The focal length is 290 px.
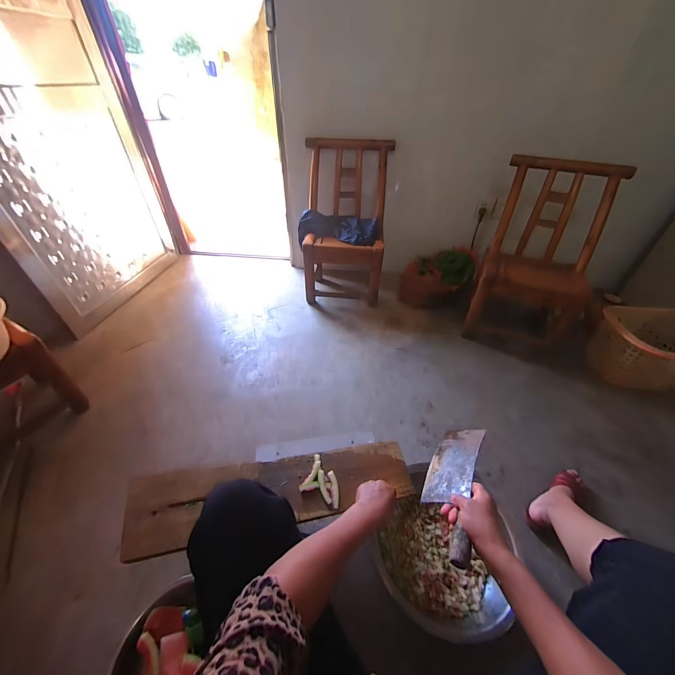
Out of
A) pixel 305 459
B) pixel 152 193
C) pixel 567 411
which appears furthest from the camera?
pixel 152 193

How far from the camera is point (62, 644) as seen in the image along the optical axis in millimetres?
630

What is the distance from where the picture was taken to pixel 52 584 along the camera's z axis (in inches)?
27.11

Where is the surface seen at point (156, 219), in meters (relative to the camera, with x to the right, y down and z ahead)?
(-1.049, -0.687, 1.680)

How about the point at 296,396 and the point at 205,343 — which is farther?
the point at 205,343

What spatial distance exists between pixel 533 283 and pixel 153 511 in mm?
1601

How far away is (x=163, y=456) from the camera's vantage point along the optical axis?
0.89m

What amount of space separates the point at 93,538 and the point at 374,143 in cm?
172.3

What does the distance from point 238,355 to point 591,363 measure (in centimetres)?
152.9

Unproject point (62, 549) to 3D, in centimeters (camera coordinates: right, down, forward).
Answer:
(-69.4, 53.5, 73.1)

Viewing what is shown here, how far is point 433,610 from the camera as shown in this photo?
647 millimetres

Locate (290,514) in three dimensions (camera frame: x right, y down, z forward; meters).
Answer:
(-0.079, 0.300, 0.492)

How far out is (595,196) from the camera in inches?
44.65

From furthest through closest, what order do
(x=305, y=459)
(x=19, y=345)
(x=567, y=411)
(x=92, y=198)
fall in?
(x=92, y=198) → (x=567, y=411) → (x=19, y=345) → (x=305, y=459)

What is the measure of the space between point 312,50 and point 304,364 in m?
1.36

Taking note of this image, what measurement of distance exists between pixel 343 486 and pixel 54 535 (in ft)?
2.50

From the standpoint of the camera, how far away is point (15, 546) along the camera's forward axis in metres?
0.75

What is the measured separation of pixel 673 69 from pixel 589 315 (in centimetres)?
113.3

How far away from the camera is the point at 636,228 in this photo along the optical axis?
152.4 centimetres

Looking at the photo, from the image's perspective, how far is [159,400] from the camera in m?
1.08

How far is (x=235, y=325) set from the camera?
55.55 inches

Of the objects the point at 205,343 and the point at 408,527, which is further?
the point at 205,343

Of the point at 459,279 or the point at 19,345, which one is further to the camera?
the point at 459,279
